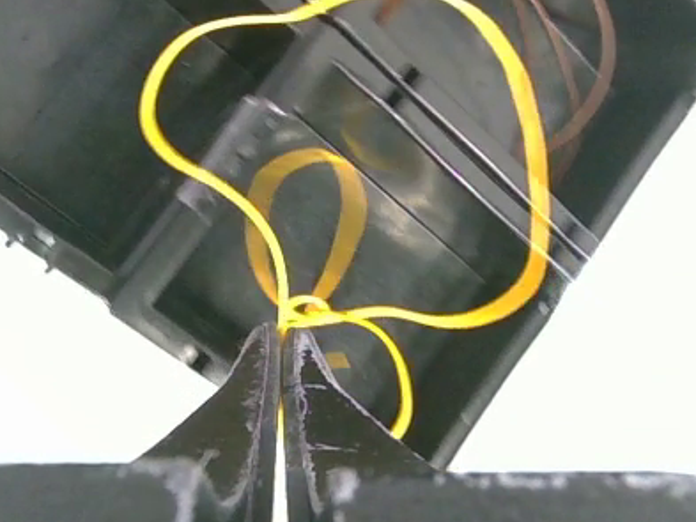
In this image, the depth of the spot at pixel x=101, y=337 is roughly 29 centimeters.
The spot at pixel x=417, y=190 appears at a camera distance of 33 centimeters.
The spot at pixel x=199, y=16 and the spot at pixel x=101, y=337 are 14 centimeters apart.
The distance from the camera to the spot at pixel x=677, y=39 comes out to 31 centimeters.
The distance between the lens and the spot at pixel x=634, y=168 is 33 centimeters.
